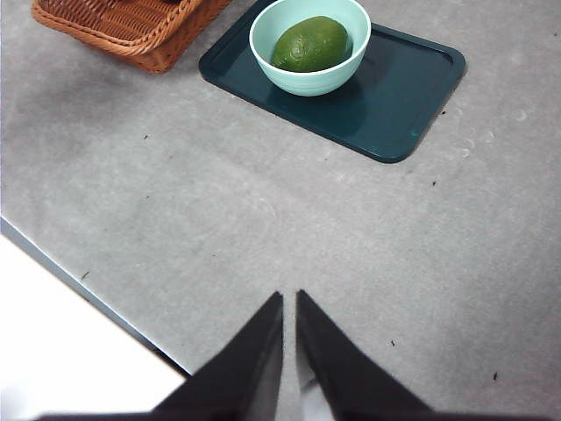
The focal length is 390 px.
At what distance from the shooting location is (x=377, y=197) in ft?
1.206

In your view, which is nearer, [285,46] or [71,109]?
[285,46]

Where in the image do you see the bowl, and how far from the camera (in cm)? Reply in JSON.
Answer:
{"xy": [301, 81], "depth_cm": 37.7}

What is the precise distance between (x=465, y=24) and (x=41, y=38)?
1.773 feet

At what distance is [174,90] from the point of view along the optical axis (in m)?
0.458

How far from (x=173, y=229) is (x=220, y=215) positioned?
46 millimetres

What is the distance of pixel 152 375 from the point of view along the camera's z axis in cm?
31.3

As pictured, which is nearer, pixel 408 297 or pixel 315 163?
pixel 408 297

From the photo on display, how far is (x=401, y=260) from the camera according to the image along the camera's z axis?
1.107ft

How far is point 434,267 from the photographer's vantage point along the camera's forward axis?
0.331 metres

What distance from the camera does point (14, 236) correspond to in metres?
0.390

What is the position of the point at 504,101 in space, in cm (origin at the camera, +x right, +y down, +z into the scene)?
(22.0, -11.0, 40.3)

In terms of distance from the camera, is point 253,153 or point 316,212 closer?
point 316,212

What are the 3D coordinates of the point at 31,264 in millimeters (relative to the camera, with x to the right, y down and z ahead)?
(-238, 52, 371)

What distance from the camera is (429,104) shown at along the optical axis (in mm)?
404

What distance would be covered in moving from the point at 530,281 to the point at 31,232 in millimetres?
453

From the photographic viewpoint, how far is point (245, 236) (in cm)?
36.3

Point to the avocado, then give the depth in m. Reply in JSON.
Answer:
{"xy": [310, 44], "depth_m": 0.389}

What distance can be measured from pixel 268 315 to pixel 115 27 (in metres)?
0.528
